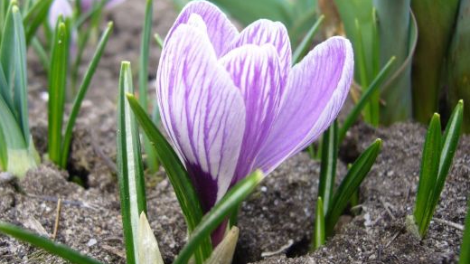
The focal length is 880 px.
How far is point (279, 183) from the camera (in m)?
0.311
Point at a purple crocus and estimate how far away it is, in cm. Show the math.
Location: (244, 97)
Endpoints: (163, 118), (352, 66)
Size in pixels = sqrt((352 - 163)**2 + (118 - 66)**2) = 196 px
True size ~ 5.1 cm
Distance = focal length * true size / size in pixels = 880 * 5.1 / 196 = 22.9 cm
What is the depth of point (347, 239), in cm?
26.3
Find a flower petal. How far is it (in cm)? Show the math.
Location: (200, 111)
Endpoints: (182, 24), (220, 198)
Size in pixels = sqrt((220 - 182)**2 + (198 - 24)**2) = 178 px
True size ~ 4.5 cm
Distance = focal length * true size / size in pixels = 880 * 4.5 / 178 = 22.2 cm
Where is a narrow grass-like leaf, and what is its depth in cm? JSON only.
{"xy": [129, 172], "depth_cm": 24.2}
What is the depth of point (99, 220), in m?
0.283
